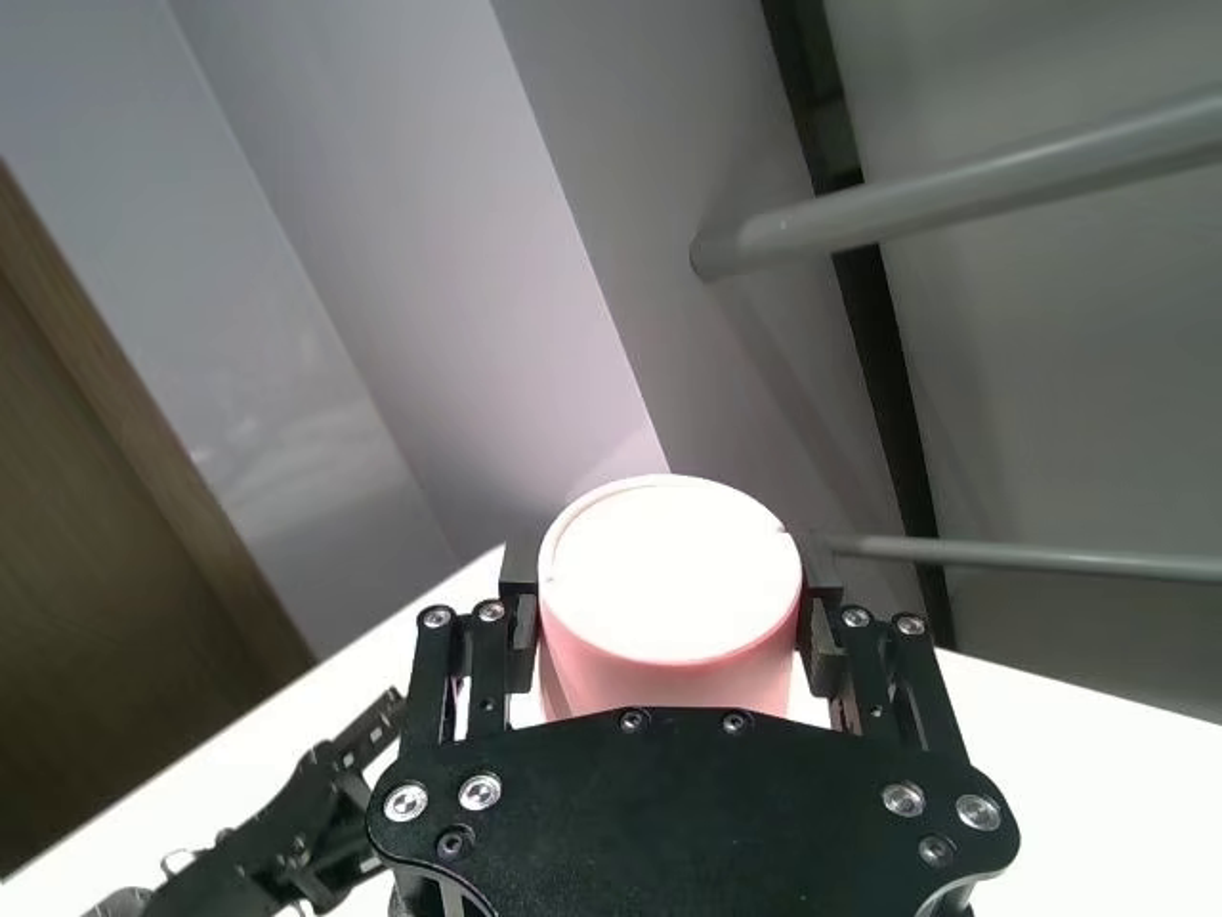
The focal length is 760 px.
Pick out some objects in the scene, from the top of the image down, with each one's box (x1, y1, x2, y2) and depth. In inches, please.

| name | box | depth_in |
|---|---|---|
| grey metal pipe | [691, 86, 1222, 279] | 17.9 |
| grey metal pipe | [823, 535, 1222, 585] | 27.6 |

